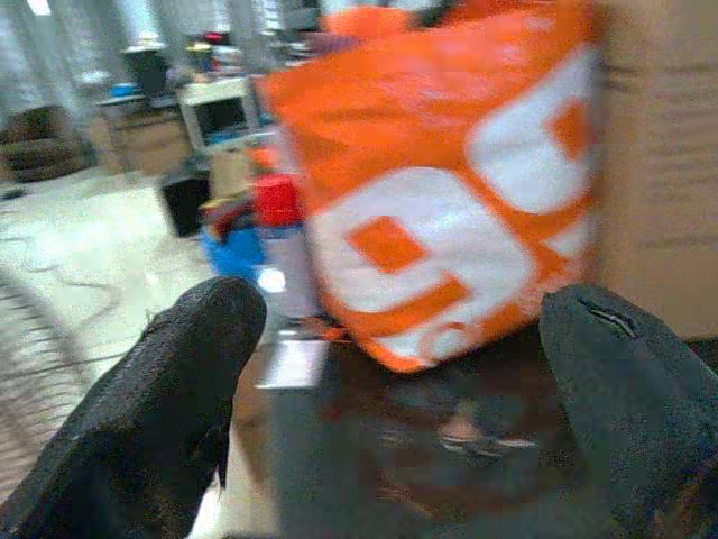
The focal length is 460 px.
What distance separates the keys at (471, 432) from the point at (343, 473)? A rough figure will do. 11 centimetres
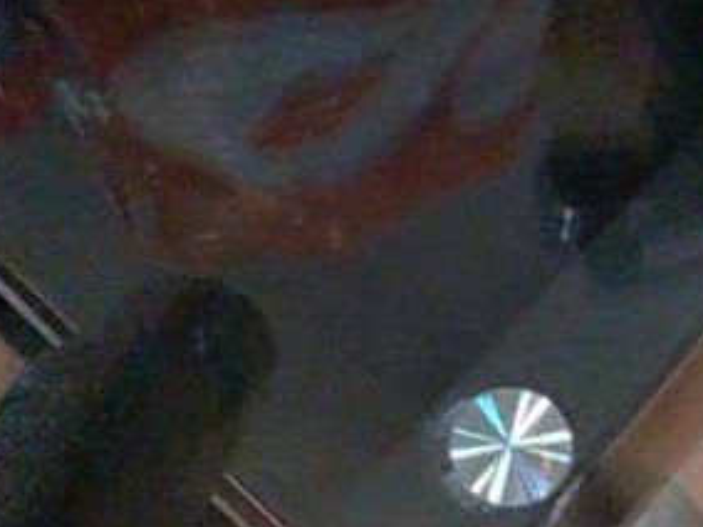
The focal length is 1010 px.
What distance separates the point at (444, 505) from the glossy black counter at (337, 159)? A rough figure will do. 9 centimetres
